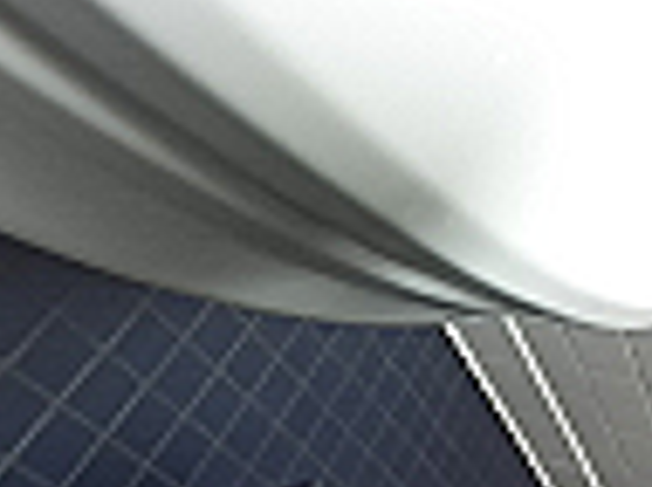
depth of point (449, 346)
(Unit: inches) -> 35.3 inches
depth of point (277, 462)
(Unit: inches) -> 26.7 inches
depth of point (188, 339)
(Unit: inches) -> 23.6 inches
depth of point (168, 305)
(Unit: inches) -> 23.0 inches
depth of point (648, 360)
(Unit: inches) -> 27.8 inches
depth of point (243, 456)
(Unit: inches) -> 25.4 inches
